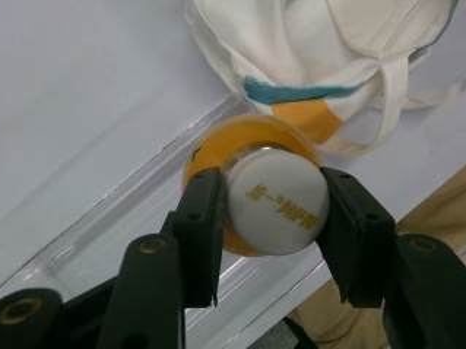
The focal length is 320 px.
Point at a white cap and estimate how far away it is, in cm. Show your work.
Pixel: (279, 199)
Endpoints: (277, 149), (277, 254)
Size in pixels = 254 − 149 = 105 px
Actual size ≈ 3.1 cm
Distance from the camera = focal length × actual size ÷ size in pixels = 320 × 3.1 ÷ 105 = 9.4 cm
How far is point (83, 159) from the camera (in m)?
0.31
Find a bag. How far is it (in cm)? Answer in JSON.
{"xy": [317, 57], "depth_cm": 32.4}
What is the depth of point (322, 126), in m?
0.26
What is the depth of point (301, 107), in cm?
24.4
